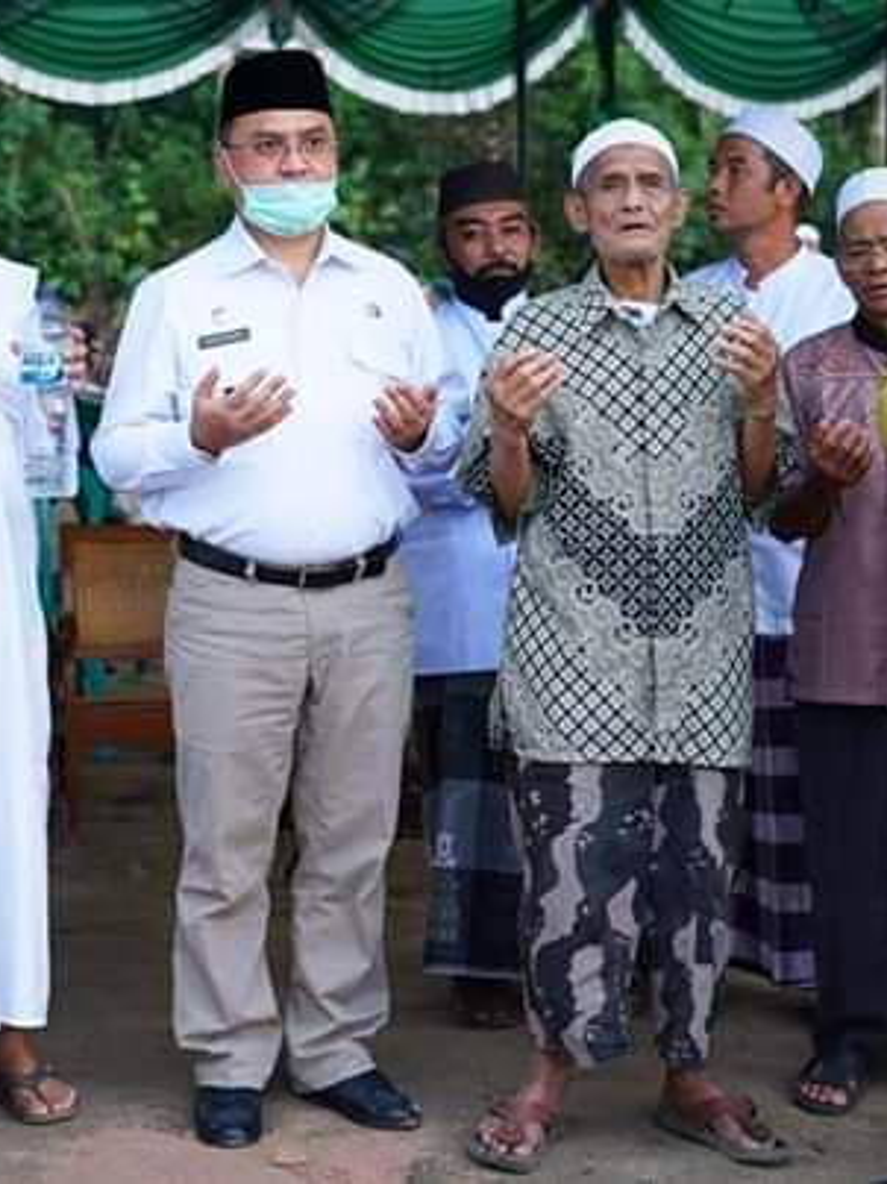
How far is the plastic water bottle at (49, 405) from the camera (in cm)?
520.3
